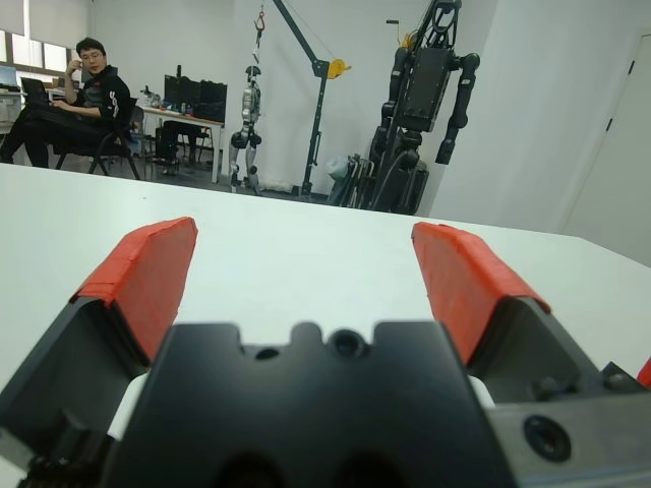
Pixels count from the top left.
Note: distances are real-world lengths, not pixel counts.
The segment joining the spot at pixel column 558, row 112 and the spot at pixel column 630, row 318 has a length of 2.46 m.
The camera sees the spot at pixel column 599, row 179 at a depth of 2.19 m.
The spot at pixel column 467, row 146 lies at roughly 2.17 m from the camera.
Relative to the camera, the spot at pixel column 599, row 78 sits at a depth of 2.03 m.
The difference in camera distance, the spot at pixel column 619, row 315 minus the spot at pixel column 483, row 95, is -1.65 m.
